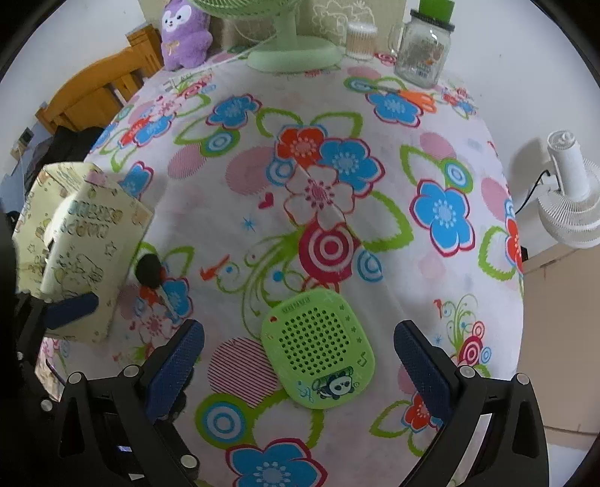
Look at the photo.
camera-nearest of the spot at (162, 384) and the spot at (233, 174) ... spot at (162, 384)
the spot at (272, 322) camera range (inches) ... 7
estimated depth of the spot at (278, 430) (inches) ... 6
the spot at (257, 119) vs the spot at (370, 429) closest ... spot at (370, 429)
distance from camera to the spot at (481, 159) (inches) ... 9
